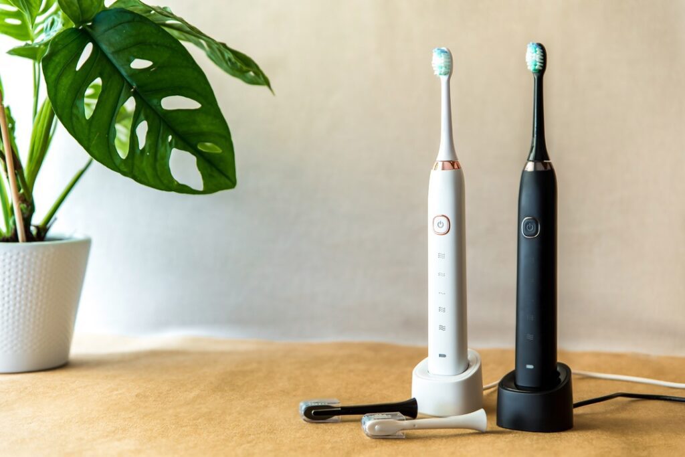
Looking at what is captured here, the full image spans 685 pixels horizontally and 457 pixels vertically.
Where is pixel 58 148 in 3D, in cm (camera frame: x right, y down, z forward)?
(-50, -14, 115)

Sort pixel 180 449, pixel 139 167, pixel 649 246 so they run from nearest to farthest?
1. pixel 180 449
2. pixel 139 167
3. pixel 649 246

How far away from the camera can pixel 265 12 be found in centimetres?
111

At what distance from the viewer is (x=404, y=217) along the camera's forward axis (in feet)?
3.56

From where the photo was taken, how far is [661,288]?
3.29 ft

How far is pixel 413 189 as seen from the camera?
1.08 meters

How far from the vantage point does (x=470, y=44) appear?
1.04 meters

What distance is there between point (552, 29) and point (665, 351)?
527mm

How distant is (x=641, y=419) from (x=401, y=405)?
262 millimetres

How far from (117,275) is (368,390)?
55 centimetres

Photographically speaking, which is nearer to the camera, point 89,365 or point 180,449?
point 180,449

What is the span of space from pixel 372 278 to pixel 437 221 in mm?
429

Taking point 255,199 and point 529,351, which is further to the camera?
point 255,199

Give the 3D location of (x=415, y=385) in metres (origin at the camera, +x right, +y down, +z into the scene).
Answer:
(0.08, 0.17, 0.71)

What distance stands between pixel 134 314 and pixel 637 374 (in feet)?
2.68

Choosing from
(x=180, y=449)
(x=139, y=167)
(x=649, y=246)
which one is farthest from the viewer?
(x=649, y=246)

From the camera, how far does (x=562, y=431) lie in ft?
2.14

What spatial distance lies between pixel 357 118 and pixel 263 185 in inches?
7.8

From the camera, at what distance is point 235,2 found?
1112 mm

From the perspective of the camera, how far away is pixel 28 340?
34.7 inches

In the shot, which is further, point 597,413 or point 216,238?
point 216,238

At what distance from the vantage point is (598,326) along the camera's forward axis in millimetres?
1031

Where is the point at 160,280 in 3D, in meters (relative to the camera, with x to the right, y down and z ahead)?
(-0.32, 0.09, 1.15)
